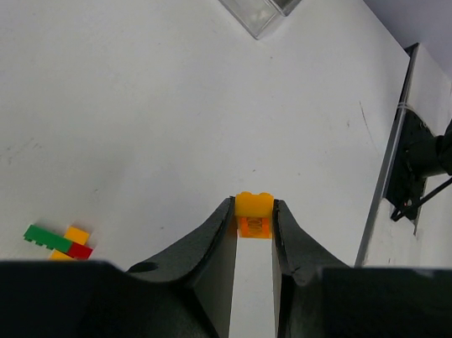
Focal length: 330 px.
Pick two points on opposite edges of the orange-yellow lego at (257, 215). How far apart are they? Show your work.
True span ≈ 1.3 cm
Endpoints: (235, 215), (271, 215)
Span in the image = 271 - 235 = 36 px
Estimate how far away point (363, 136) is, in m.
0.521
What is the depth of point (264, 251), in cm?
8.7
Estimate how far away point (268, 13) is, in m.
0.400
